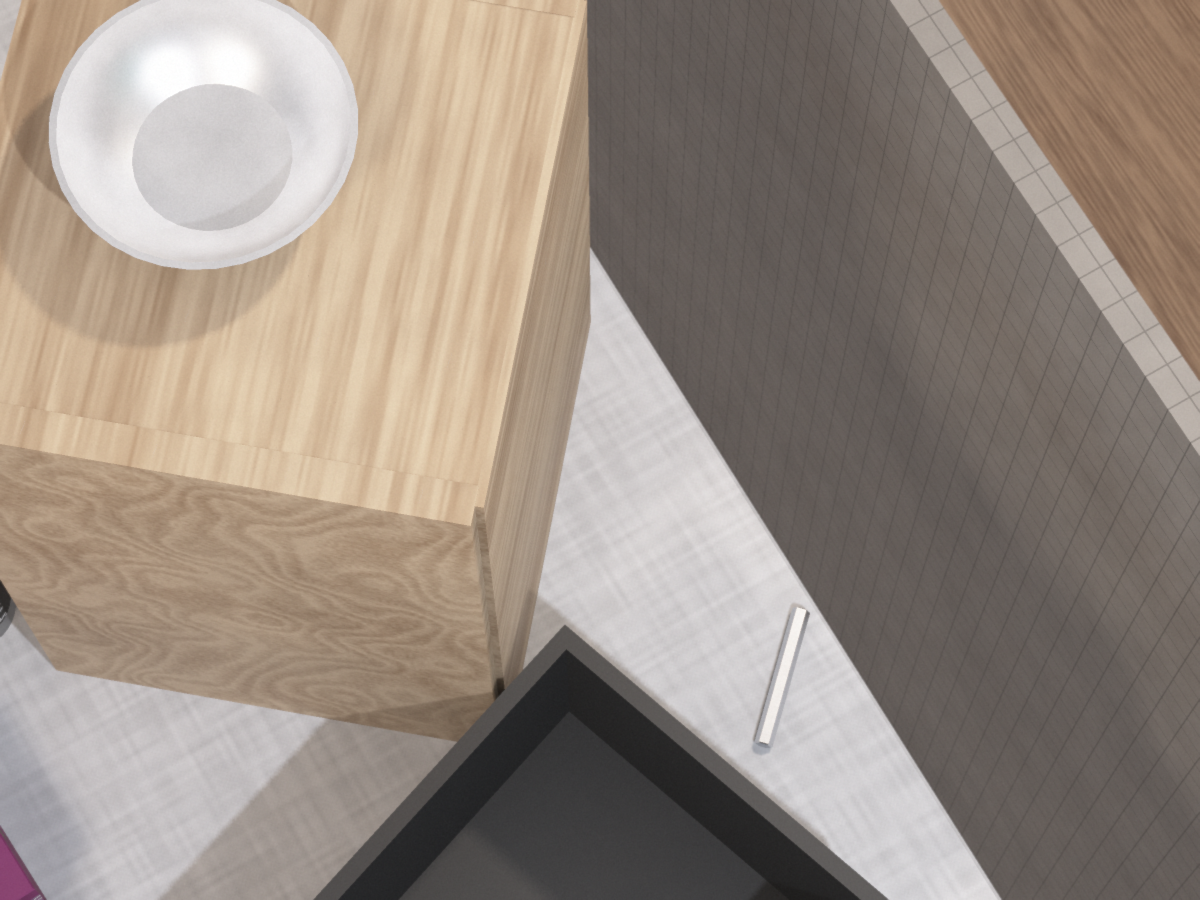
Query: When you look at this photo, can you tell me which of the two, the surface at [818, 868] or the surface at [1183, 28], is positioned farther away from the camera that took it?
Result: surface at [1183, 28]
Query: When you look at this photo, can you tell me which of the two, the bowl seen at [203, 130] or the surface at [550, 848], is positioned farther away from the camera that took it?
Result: surface at [550, 848]
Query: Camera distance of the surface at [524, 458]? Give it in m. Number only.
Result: 1.43
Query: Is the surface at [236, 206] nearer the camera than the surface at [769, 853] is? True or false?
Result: true
